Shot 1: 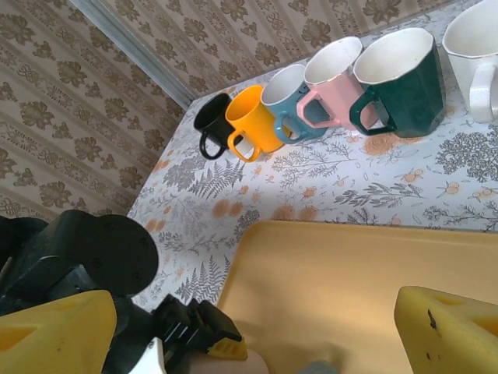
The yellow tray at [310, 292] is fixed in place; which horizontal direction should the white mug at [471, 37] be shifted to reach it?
left

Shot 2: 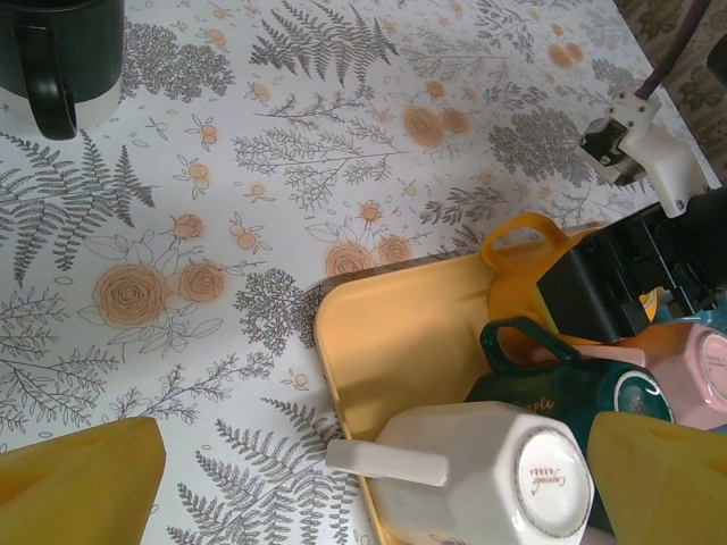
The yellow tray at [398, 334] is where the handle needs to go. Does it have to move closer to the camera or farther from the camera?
farther

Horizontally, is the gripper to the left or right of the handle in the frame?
right

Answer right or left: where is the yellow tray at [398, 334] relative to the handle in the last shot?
right

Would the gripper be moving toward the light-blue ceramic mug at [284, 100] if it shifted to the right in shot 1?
Yes.

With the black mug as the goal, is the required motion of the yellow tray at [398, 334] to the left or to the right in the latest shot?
left

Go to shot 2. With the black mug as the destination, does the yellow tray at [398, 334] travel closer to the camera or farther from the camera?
closer

